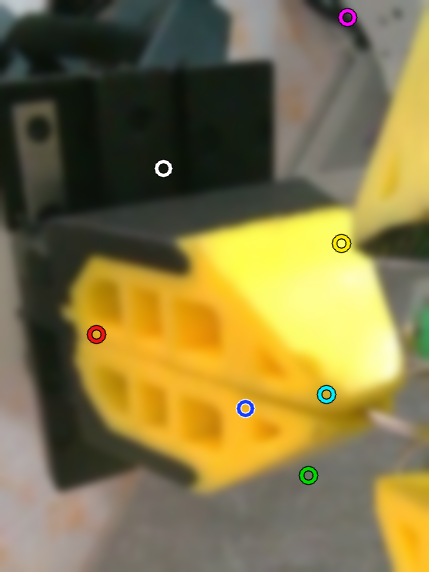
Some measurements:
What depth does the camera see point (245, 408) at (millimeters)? 111 mm
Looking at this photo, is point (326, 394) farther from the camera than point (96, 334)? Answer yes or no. no
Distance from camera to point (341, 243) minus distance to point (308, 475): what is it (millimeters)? -447 mm
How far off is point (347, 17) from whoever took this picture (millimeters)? 887 mm
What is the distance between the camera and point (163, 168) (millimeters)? 168 mm
